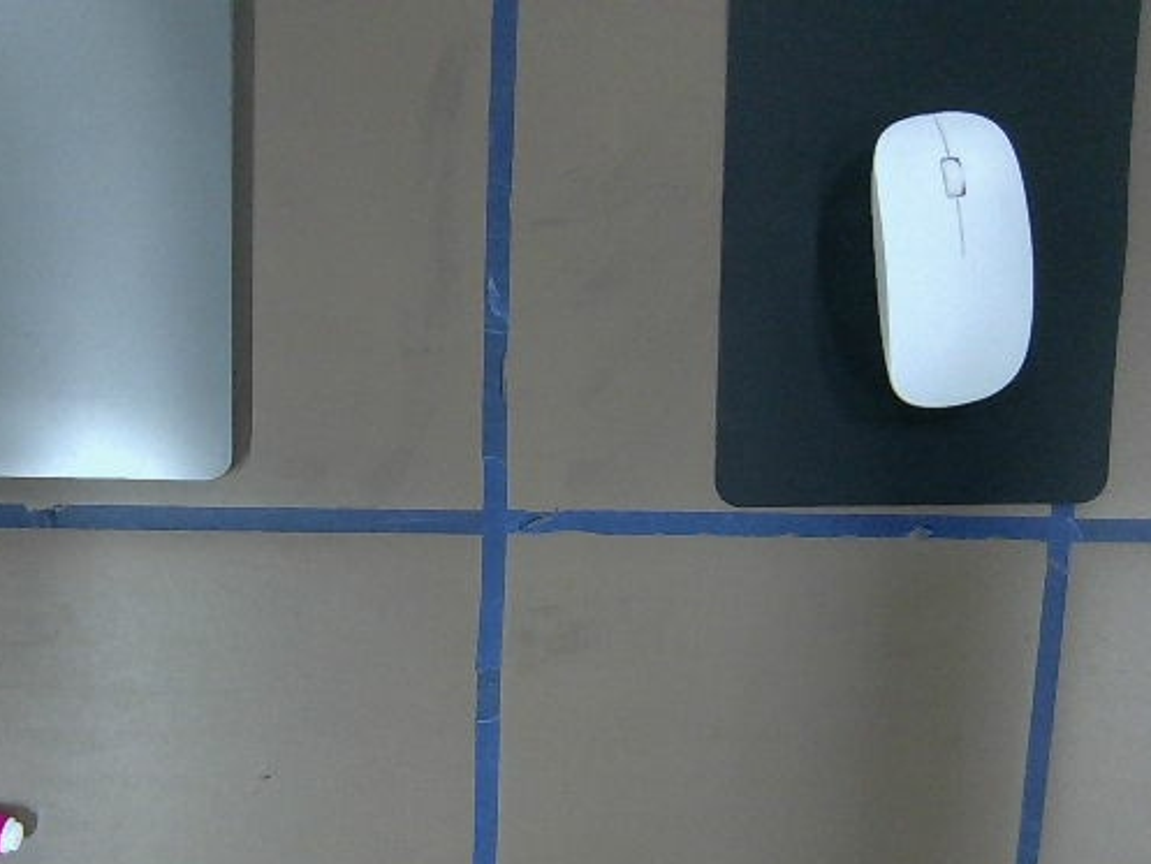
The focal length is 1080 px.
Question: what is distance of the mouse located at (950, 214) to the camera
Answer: 40.6 cm.

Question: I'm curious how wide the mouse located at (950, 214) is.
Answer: 6.1 cm.

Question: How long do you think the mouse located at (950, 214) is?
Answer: 11.2 cm.

